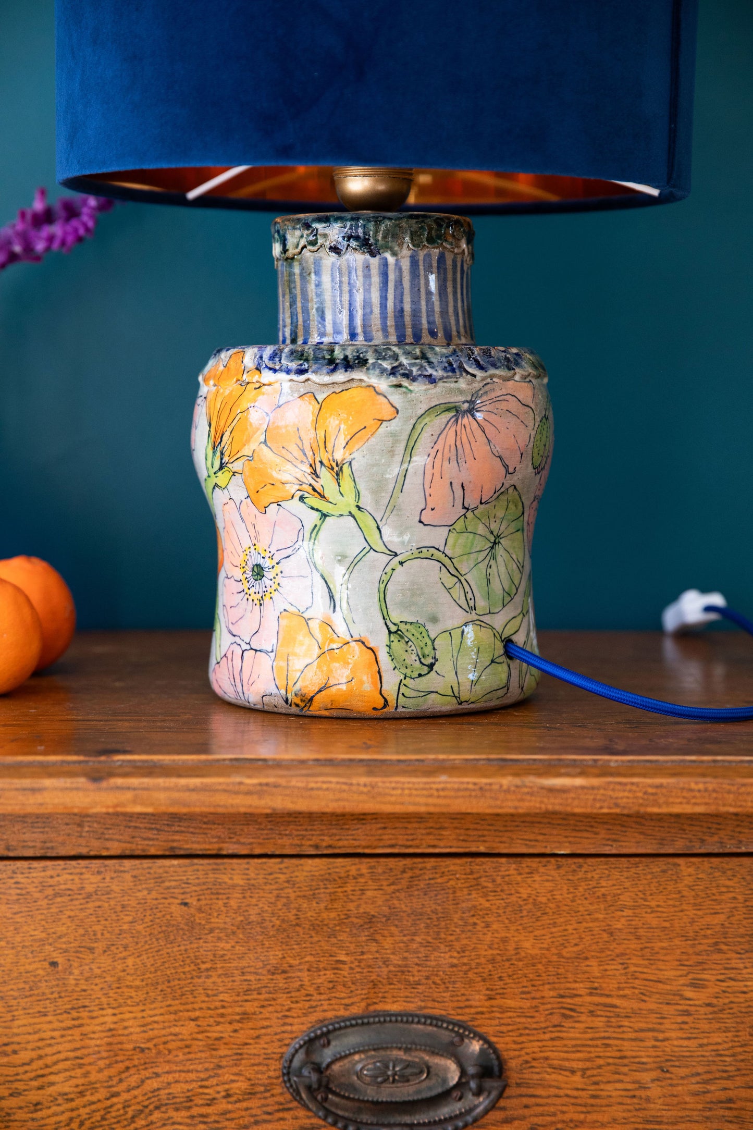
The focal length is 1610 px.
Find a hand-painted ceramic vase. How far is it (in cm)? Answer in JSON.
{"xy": [373, 480], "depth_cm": 74.4}
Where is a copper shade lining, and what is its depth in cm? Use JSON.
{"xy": [325, 192], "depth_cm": 93.3}
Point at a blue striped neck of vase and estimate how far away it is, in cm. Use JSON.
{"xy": [374, 278], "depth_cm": 76.4}
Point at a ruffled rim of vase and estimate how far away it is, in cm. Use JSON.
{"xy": [385, 364], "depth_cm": 74.2}
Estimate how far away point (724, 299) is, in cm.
101.4
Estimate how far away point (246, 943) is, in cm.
70.5
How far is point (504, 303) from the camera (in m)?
1.009
